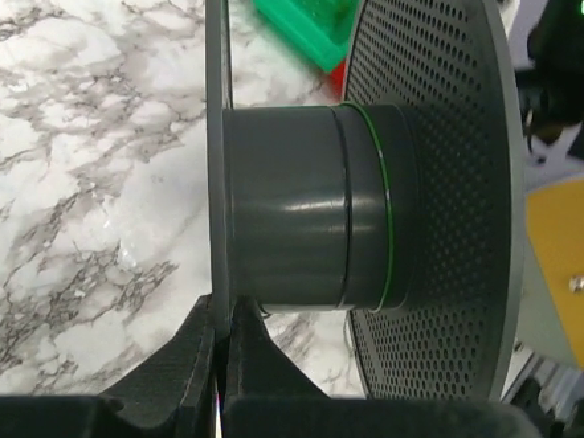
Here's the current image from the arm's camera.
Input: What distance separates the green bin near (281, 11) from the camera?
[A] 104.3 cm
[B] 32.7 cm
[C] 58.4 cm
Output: C
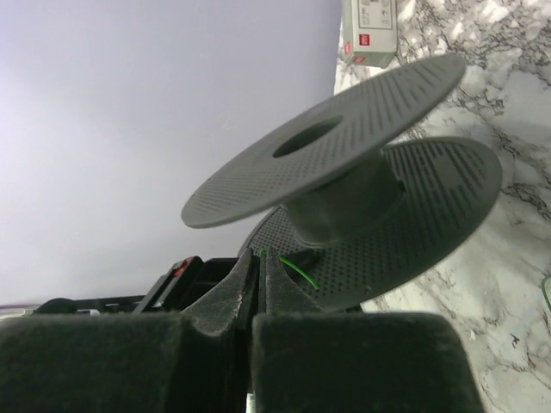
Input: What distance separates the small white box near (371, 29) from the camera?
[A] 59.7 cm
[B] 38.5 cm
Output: B
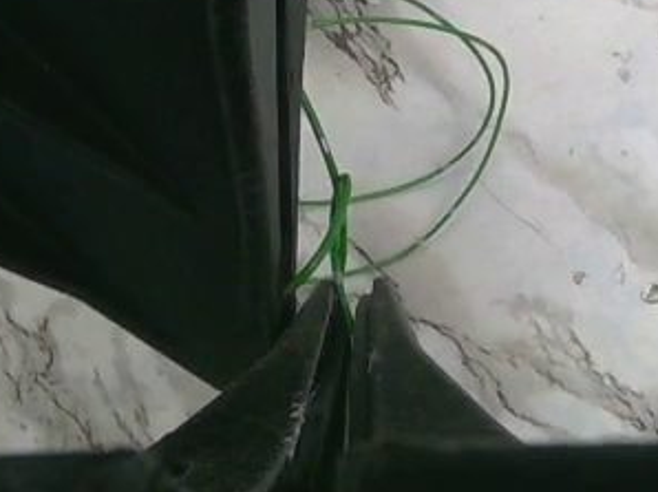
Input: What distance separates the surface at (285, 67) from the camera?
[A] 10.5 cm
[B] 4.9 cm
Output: A
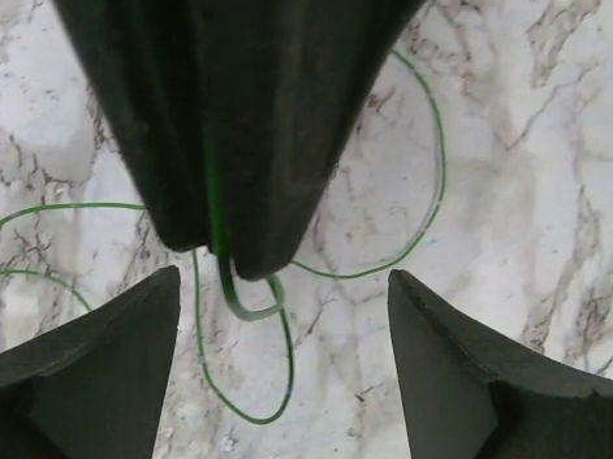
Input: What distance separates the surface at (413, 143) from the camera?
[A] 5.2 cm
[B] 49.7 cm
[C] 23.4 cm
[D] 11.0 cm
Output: C
